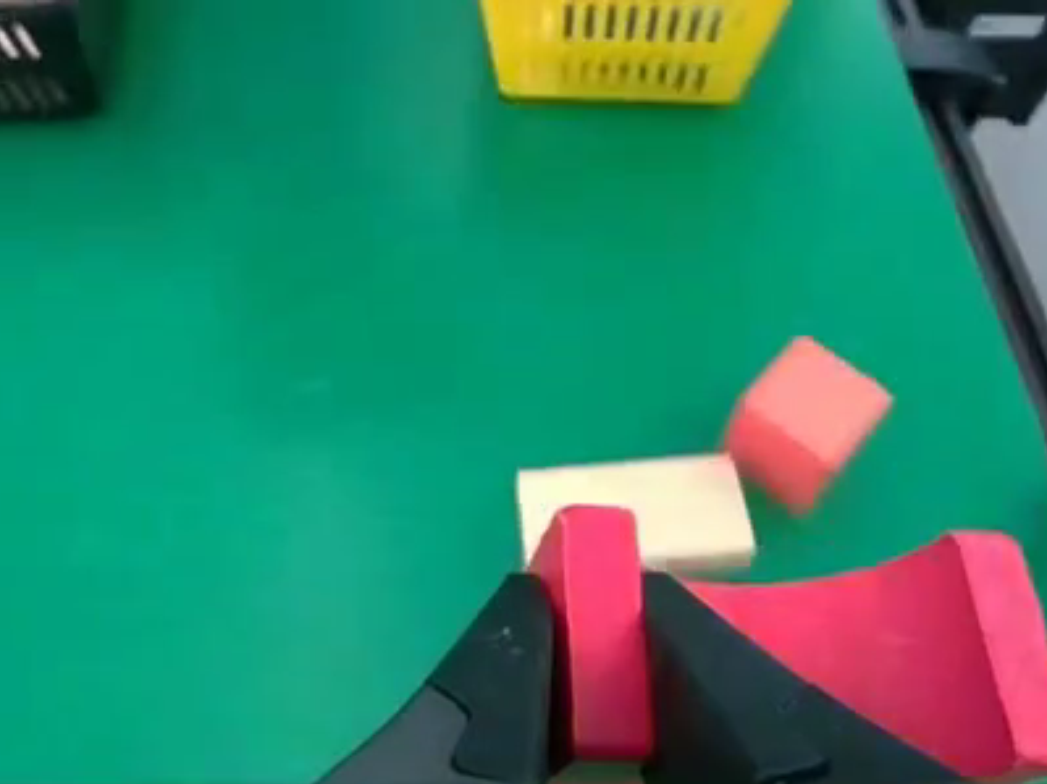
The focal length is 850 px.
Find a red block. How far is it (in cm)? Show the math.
Location: (583, 562)
Edge pixels: (581, 506), (600, 765)
Size in the image = √((600 − 581)² + (765 − 506)²) = 260 px
Physical size ≈ 2.9 cm
Distance = focal length × physical size ÷ size in the image = 850 × 2.9 ÷ 260 = 9.5 cm
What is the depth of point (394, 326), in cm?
27.0
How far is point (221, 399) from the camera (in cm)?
25.6
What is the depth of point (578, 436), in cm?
25.2
